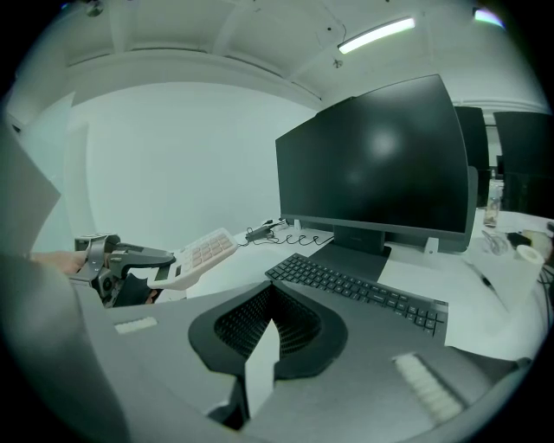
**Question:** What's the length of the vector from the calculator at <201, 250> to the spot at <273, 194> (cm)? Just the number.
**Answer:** 143.8

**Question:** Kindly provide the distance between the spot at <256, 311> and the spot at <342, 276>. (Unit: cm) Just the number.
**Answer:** 26.2

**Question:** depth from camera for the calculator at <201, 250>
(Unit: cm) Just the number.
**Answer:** 19.3

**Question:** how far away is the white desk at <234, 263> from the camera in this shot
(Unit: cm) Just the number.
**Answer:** 46.6

